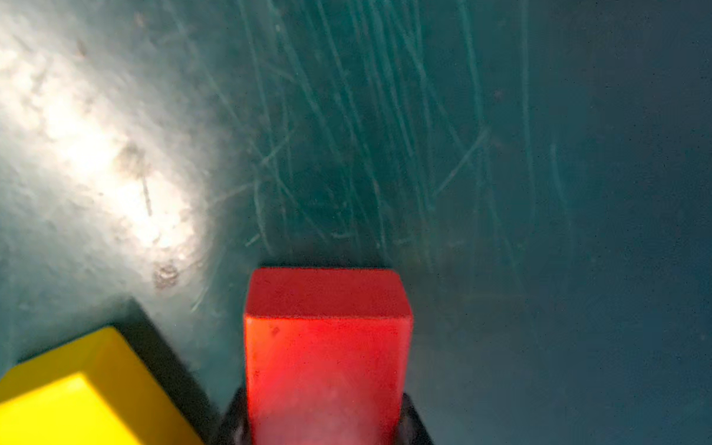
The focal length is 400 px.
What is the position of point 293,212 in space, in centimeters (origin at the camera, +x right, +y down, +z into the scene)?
(-1.3, -0.2, 7.9)

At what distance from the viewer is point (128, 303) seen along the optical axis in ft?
0.268

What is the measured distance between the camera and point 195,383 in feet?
0.305

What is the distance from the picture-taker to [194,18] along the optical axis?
0.062 m

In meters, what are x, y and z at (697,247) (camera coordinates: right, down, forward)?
(0.072, 0.005, 0.096)

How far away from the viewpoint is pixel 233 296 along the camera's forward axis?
0.276ft

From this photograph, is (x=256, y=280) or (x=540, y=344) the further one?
(x=540, y=344)

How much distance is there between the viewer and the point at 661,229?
0.093 meters

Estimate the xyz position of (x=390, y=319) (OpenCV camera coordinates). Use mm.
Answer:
(5, 15, 70)

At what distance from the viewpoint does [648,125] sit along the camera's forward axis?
3.27 inches

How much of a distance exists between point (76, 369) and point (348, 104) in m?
0.073

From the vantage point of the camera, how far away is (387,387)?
0.244 feet

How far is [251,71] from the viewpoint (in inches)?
2.62

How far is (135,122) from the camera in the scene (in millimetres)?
67

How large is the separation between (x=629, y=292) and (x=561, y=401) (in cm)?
3.1

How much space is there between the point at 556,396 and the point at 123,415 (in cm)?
10.3

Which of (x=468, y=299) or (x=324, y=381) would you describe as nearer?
(x=324, y=381)

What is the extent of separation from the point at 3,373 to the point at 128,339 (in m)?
0.032

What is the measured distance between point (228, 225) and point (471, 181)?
0.049 m

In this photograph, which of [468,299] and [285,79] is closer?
[285,79]

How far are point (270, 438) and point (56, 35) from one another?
3.05 inches
